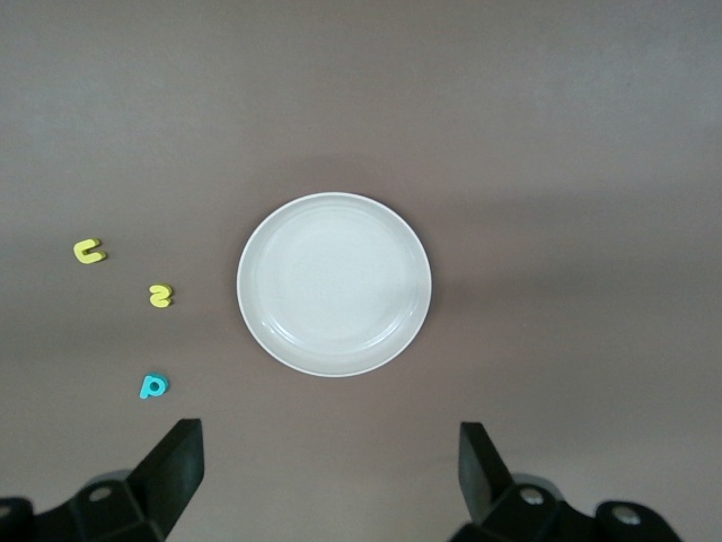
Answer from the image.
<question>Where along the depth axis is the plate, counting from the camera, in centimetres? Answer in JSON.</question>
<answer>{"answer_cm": 46.2}</answer>
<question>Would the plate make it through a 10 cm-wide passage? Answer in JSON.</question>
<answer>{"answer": false}</answer>
